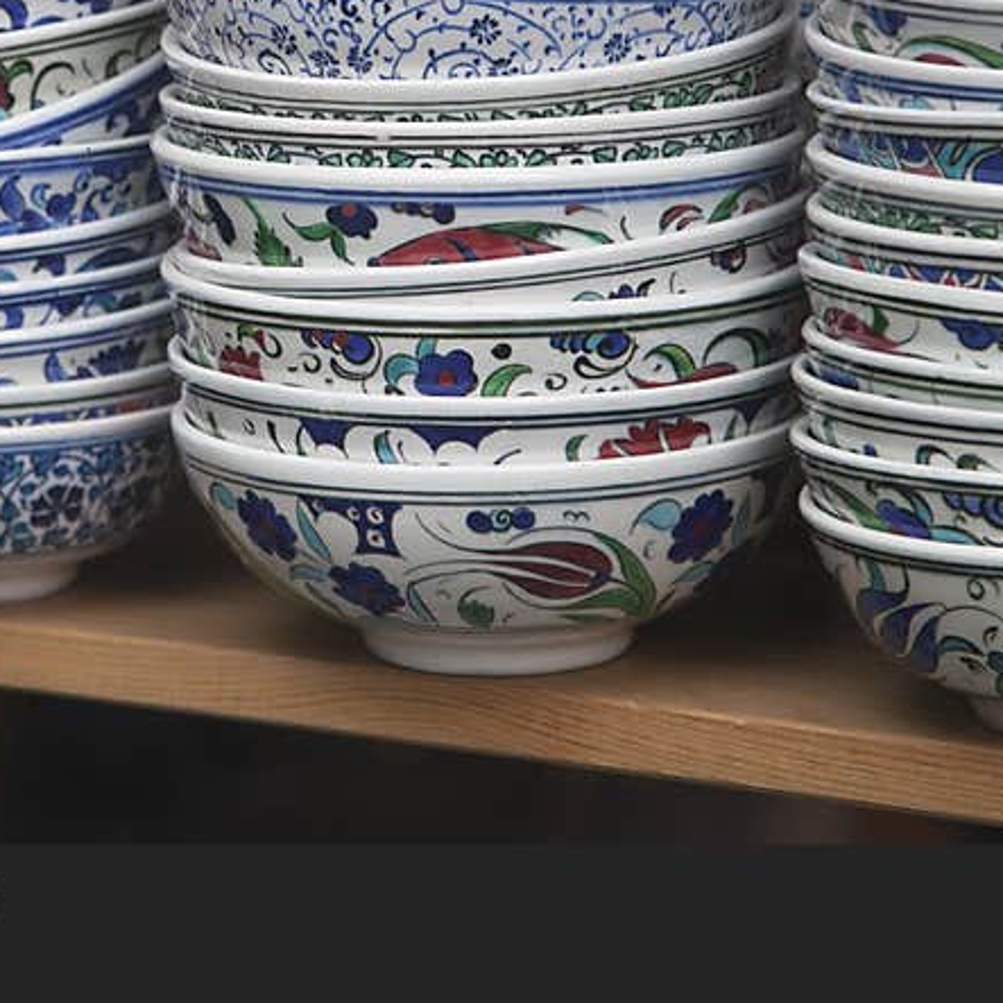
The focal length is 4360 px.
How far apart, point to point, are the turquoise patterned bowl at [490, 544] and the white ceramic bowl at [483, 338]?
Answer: Approx. 5.2 cm.
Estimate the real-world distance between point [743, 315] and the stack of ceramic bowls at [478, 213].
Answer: Approx. 7.6 cm.
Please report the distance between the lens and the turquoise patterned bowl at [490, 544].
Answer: Approx. 107.0 cm.
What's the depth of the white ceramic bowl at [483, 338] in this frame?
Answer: Approx. 105.9 cm.
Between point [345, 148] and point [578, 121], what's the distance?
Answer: Approx. 5.8 cm.
